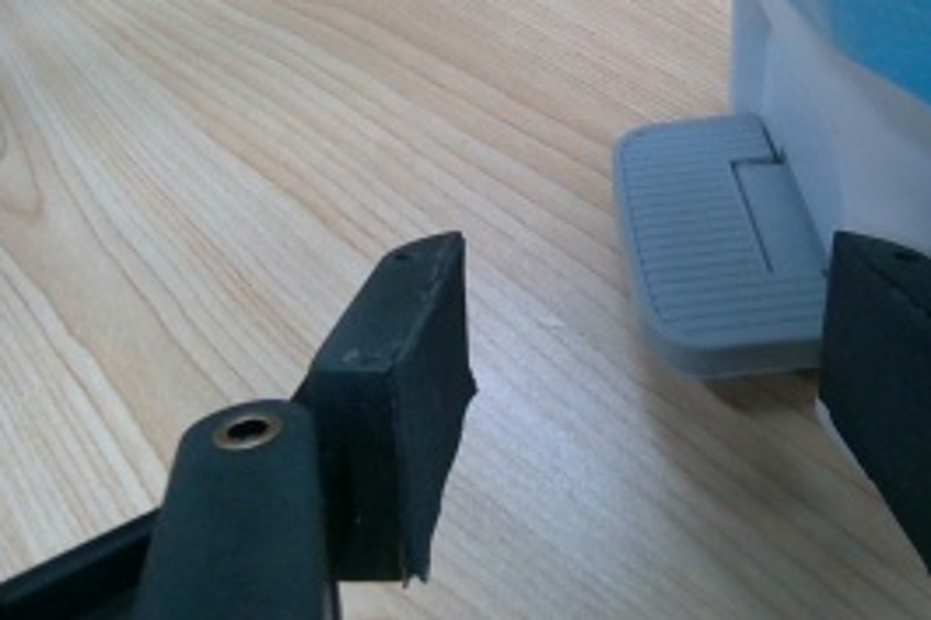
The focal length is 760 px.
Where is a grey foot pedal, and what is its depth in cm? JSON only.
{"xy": [726, 260], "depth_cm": 15.7}
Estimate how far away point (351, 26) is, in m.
0.29
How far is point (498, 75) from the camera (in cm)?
26.0
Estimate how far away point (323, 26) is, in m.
0.29
